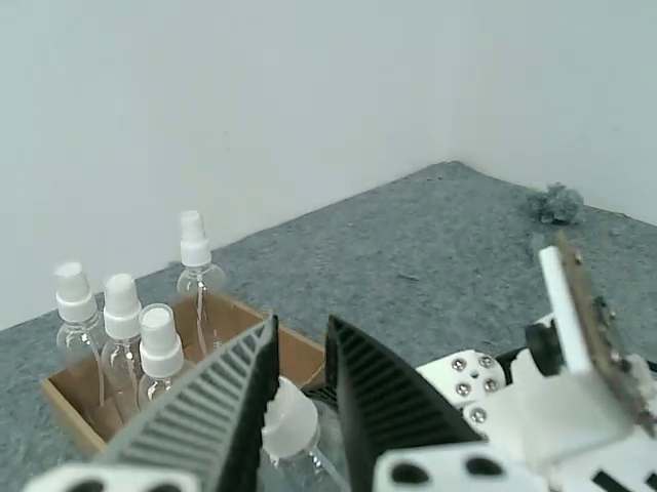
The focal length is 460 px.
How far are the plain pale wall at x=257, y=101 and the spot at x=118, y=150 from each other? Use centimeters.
16.8

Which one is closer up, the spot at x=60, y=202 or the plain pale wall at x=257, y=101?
spot at x=60, y=202

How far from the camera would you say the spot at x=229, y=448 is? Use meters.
0.081

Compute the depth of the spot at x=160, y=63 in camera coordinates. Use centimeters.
46.5

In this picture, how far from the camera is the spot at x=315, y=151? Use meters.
0.637

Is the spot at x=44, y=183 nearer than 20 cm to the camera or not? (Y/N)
N.

